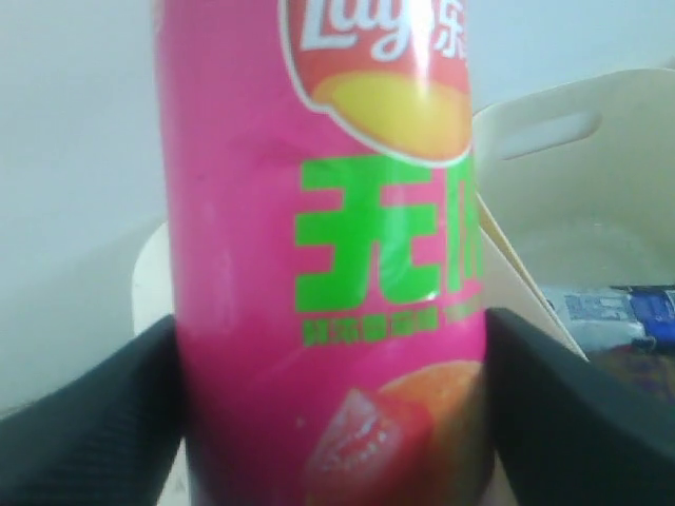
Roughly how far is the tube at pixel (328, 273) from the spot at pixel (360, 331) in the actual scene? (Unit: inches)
0.4

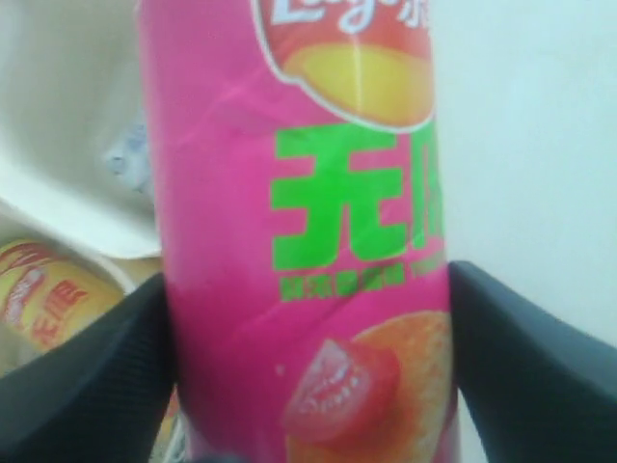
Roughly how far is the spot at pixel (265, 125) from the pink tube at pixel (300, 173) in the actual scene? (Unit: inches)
0.4

